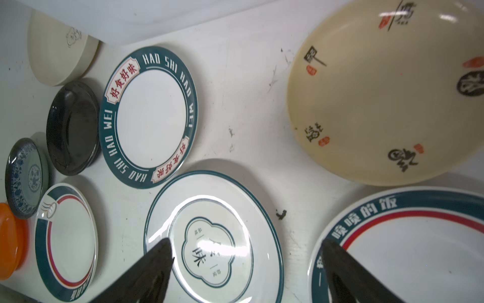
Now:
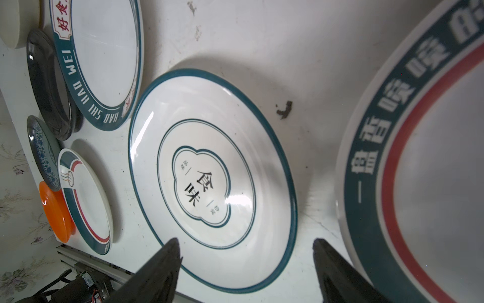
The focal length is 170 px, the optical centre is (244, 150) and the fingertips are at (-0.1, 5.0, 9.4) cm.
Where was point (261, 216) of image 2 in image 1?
[254, 283]
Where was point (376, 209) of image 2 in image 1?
[327, 292]
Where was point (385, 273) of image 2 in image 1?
out of view
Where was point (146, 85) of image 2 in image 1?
[185, 169]
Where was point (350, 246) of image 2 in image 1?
out of view
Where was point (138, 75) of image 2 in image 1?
[181, 158]
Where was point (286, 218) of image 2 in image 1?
[275, 284]
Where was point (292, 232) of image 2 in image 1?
[279, 295]
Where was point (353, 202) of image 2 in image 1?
[316, 285]
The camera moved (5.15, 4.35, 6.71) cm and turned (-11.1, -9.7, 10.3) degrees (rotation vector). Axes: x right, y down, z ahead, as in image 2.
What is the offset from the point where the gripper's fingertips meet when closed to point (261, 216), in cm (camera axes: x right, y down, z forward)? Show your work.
Match in image 1: (254, 283)
Lens distortion: small
With the camera's turn undone = (254, 283) rotated by (11.1, 9.7, -10.3) degrees = (300, 234)
Shift in x = 300 − 261 = 39 px
Pixels from centre = 300 − 244 = 56 px
Depth = (focal length × move right − pixels from centre × move ahead) ÷ shift = (170 × 5.15 − 56 × 6.71) ÷ 39 = (875.5 − 375.76) ÷ 39 = 499.74 ÷ 39 = 12.8 cm
Right of the camera ≈ 1.2 cm
Down from the camera ≈ 4.7 cm
From the fingertips = (right, down, depth) − fingertips = (1.2, 4.7, 12.8) − (-0.1, 5.0, 9.4) = (1.3, -0.3, 3.4) cm
Between the fingers? no
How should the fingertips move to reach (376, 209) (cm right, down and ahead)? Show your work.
Match in image 1: (327, 292)
Lens distortion: small, but non-square pixels can throw off triangulation
Estimated depth ≈ 9.1 cm
Right of the camera ≈ 7.1 cm
Down from the camera ≈ 3.0 cm
From the fingertips = (right, down, depth) − fingertips = (7.1, 3.0, 9.1) − (-0.1, 5.0, 9.4) = (7.2, -2.0, -0.3) cm
Between the fingers? no
